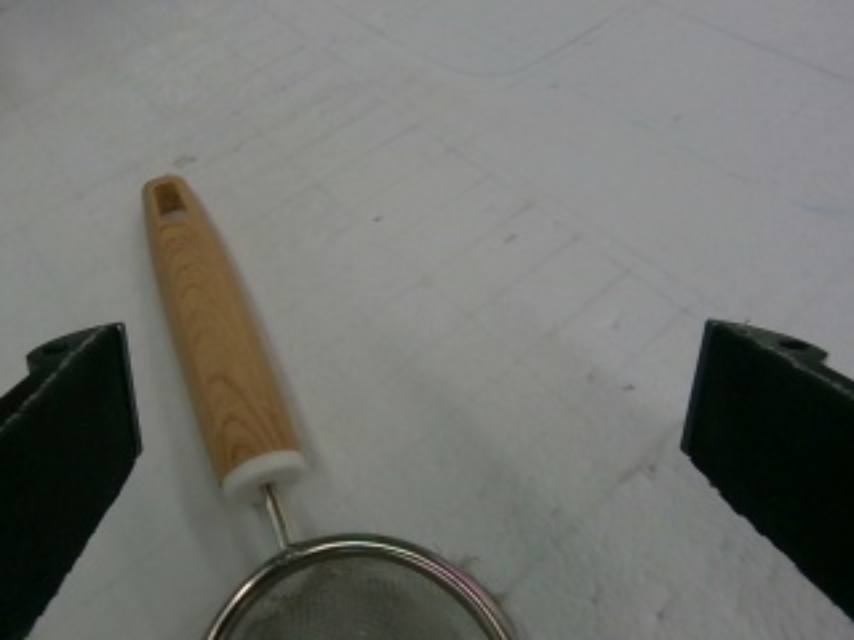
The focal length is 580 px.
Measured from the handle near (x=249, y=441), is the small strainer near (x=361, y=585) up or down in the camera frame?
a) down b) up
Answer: a) down
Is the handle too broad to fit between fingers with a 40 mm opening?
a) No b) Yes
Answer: a) No
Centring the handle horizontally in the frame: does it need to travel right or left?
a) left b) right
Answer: b) right
